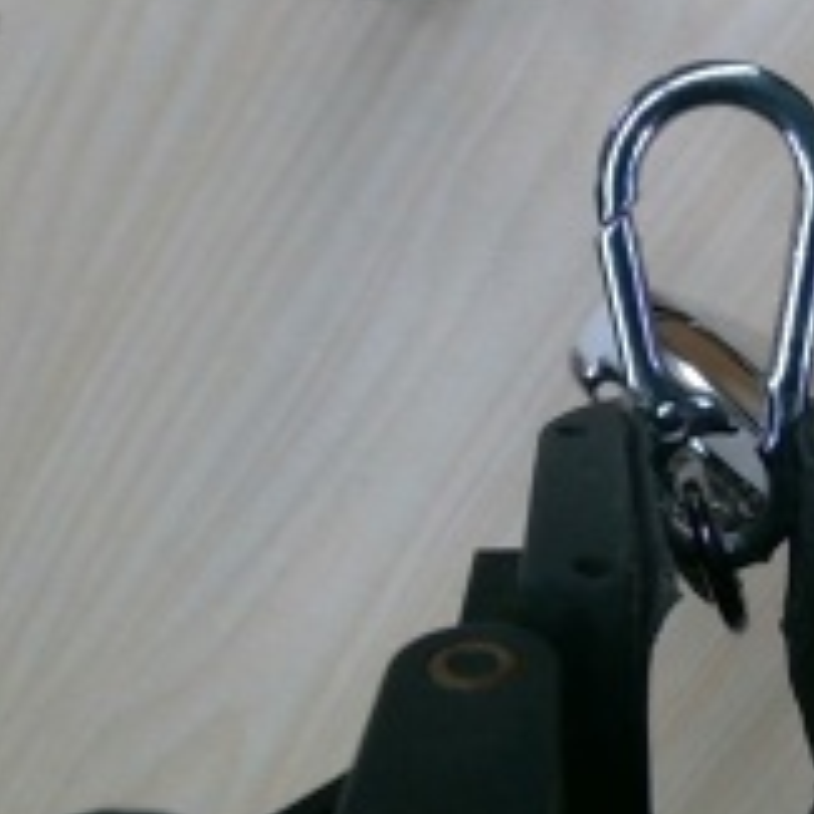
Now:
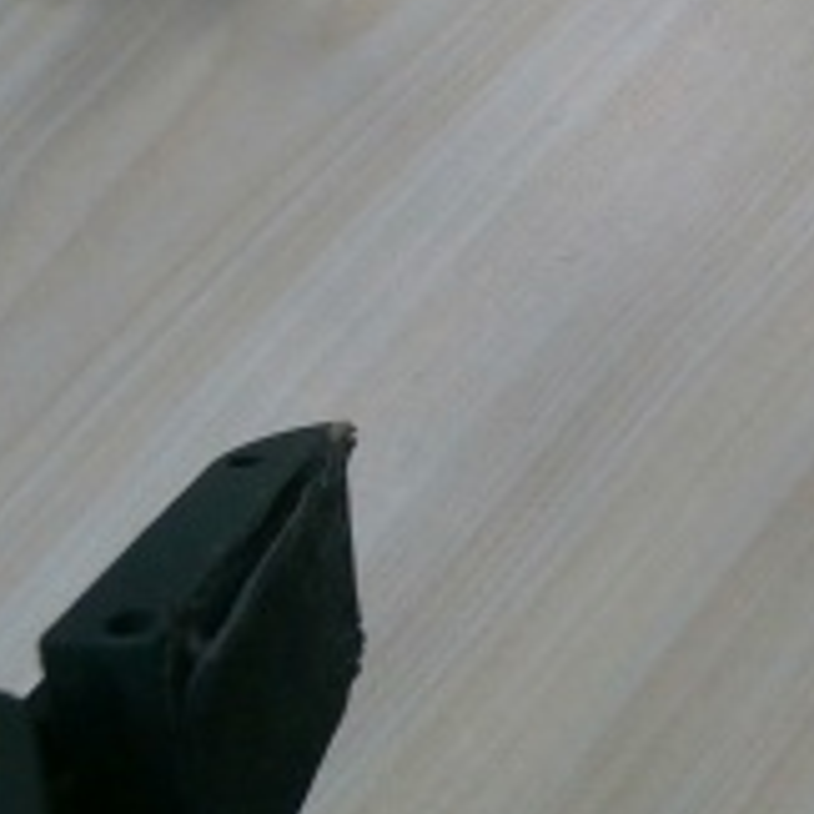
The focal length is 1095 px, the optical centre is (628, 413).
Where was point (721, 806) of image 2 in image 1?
out of view
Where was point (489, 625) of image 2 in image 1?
out of view
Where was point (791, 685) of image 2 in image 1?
out of view
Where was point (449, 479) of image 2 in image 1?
out of view
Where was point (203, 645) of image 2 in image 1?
on the gripper
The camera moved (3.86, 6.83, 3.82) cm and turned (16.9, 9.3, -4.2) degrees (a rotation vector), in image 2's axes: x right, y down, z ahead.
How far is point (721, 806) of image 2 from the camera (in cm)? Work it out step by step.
Match in image 1: out of view, so can't triangulate
Estimated depth ≈ 19.8 cm
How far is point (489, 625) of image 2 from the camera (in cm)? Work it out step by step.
Match in image 1: out of view, so can't triangulate
Estimated depth ≈ 20.3 cm
